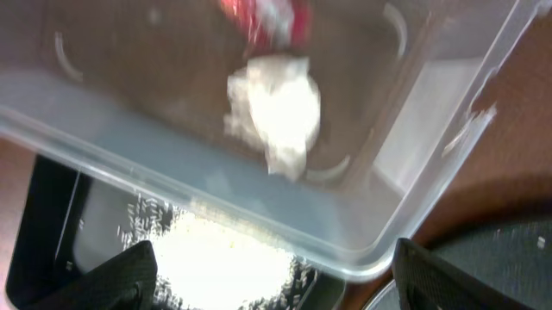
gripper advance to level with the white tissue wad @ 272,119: 5.5 in
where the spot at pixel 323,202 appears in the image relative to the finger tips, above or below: above
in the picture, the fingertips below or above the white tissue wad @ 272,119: below
